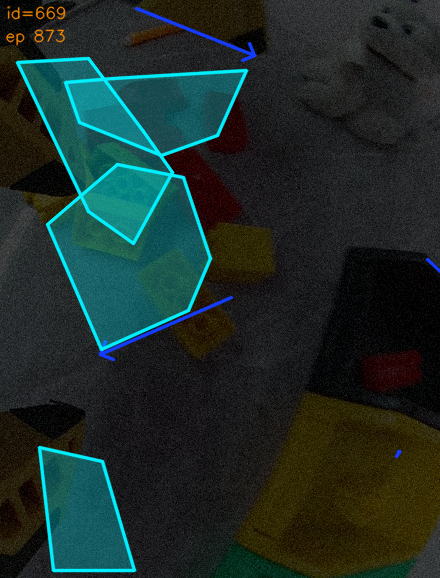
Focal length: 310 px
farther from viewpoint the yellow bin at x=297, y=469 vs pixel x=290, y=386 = pixel x=290, y=386
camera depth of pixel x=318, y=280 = 24.6 cm
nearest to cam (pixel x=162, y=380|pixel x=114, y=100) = pixel x=162, y=380
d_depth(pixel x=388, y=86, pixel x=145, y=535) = 6.8 cm
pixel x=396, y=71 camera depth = 21.2 cm
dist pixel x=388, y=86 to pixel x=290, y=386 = 33.1 cm
